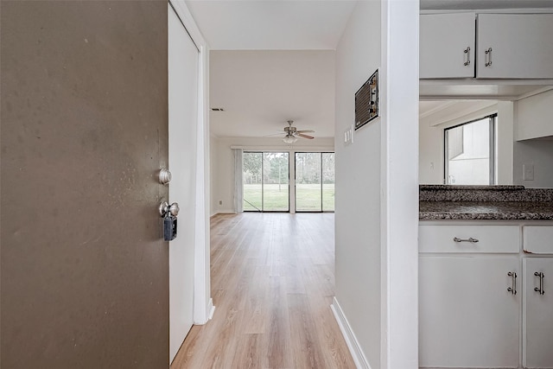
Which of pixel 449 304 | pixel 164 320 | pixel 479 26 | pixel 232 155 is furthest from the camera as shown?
pixel 232 155

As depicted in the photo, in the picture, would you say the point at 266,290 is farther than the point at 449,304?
Yes

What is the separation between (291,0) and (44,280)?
1.79m

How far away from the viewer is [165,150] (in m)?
1.07

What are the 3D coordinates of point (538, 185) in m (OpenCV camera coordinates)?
(1.88, 0.01, 2.03)

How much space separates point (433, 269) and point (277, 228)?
15.5ft

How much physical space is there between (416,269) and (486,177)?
141 centimetres

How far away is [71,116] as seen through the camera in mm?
605

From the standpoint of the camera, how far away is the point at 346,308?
1909 mm

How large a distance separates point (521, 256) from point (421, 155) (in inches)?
47.9

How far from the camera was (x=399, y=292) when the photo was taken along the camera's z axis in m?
1.19

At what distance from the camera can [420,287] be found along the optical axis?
141cm

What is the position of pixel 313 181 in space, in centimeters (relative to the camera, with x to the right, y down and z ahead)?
(114, -8, 882)

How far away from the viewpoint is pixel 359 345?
5.24ft

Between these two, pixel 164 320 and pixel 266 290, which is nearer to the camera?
pixel 164 320

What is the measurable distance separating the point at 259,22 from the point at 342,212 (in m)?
1.43

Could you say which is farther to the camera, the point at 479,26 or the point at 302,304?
the point at 302,304

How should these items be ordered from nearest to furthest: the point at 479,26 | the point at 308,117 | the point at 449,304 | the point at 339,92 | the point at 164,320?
the point at 164,320, the point at 449,304, the point at 479,26, the point at 339,92, the point at 308,117

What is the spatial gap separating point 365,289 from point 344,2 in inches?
65.0

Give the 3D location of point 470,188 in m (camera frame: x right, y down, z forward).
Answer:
(1.41, 0.03, 2.06)

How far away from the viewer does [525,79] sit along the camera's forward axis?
1747 millimetres

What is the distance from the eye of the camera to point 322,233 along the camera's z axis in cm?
544

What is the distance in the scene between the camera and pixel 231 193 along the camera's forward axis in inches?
346
